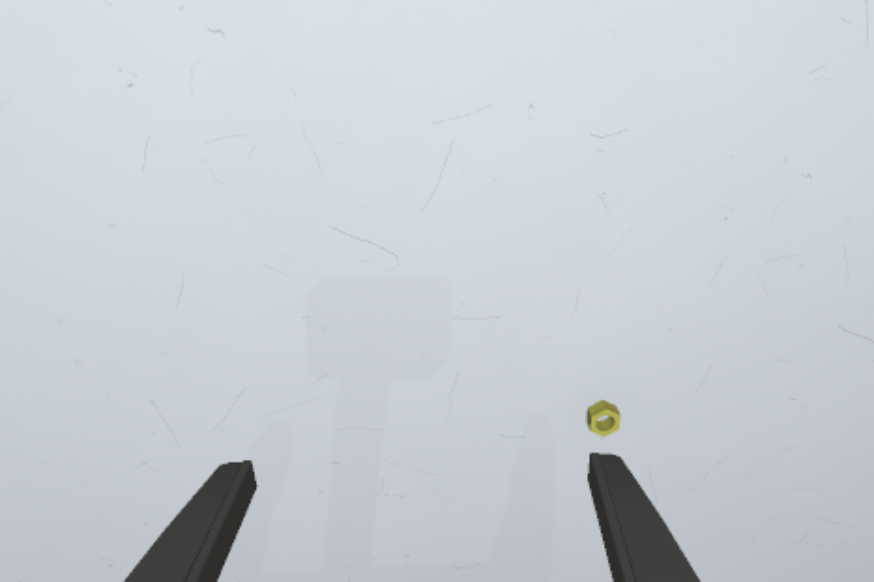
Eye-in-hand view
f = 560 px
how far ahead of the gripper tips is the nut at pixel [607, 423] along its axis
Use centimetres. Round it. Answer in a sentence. The forward distance from the fingertips along the gripper's axis to the nut at pixel [607, 423] is 5 centimetres.
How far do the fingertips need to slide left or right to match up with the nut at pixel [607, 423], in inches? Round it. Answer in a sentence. The lateral move that lines the hand up with the nut at pixel [607, 423] is 2 inches to the right.
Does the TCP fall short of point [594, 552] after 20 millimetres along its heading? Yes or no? Yes.
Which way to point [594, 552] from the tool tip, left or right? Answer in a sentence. To bring the tool in line with point [594, 552], nudge it right.
